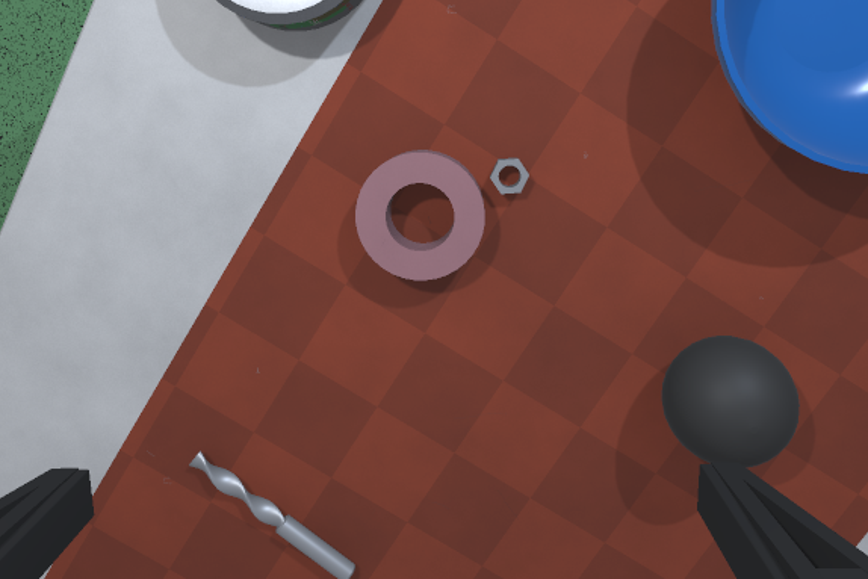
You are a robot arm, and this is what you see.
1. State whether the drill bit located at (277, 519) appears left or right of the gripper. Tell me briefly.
Left, that's it.
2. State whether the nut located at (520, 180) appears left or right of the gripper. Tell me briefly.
Right, that's it.
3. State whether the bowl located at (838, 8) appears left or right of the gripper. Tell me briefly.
Right, that's it.
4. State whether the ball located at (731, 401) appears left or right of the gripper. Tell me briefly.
Right, that's it.
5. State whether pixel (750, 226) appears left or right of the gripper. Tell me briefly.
Right, that's it.
